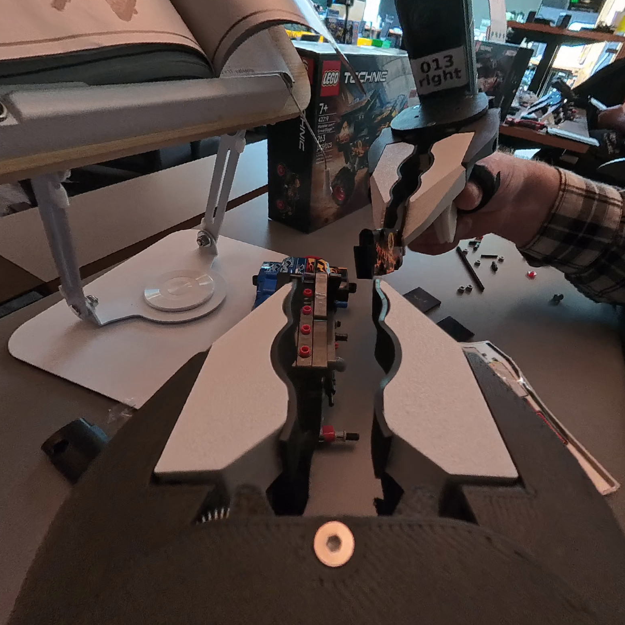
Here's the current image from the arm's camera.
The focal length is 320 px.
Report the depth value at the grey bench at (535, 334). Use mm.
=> Approximately 319 mm.
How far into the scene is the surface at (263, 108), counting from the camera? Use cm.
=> Close to 25.2 cm.
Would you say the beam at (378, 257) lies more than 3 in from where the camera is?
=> Yes
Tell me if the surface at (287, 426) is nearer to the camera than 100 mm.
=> Yes
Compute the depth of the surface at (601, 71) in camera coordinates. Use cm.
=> 195.1 cm, roughly.
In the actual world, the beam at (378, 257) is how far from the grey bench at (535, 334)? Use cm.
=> Close to 26.0 cm.
